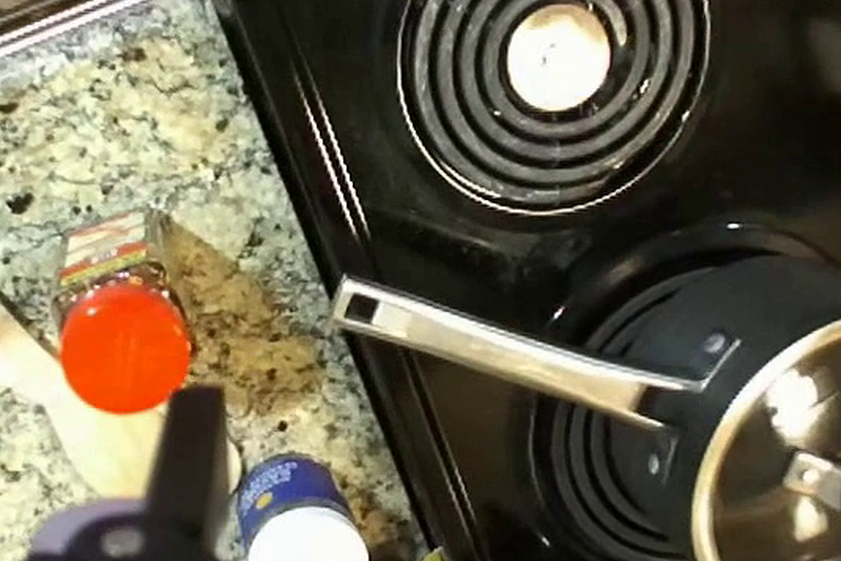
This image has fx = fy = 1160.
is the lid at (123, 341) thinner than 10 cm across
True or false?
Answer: True
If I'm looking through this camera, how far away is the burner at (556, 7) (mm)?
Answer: 569 mm
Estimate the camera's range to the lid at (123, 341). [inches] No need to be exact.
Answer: 20 in
